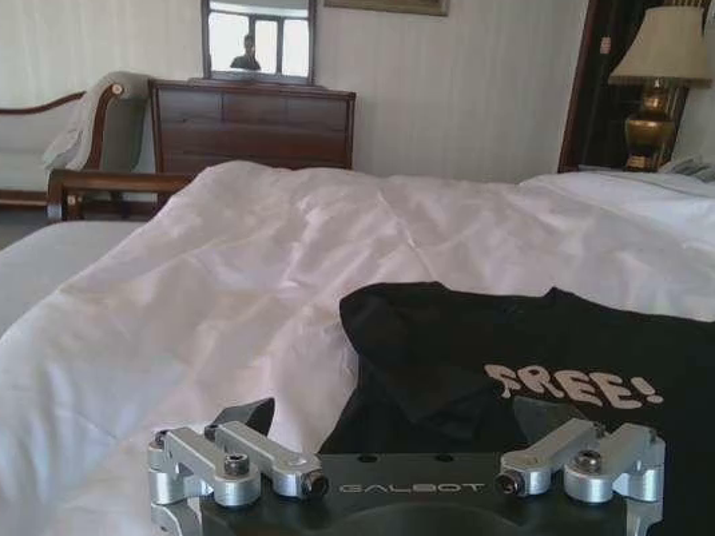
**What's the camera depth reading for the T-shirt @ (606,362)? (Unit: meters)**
0.55

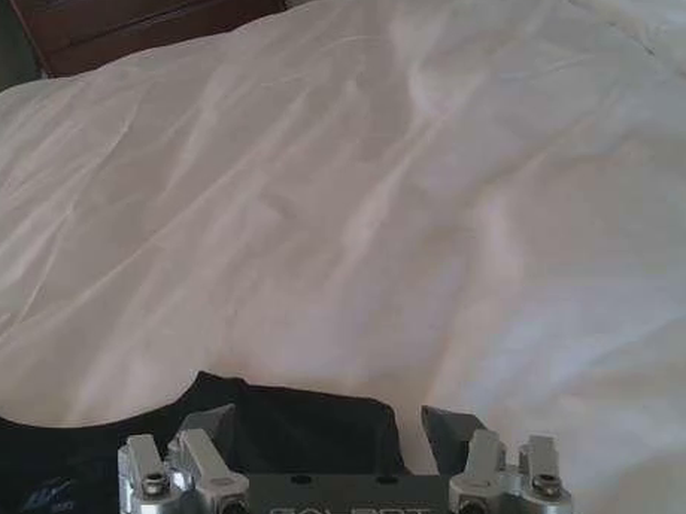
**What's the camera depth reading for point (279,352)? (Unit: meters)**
0.36

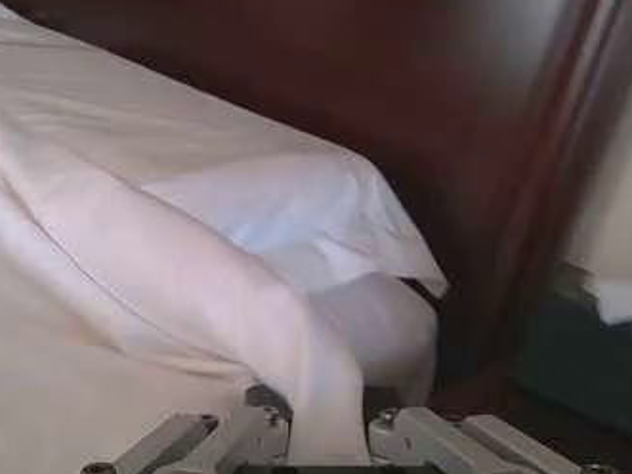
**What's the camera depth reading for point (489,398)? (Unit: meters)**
0.57

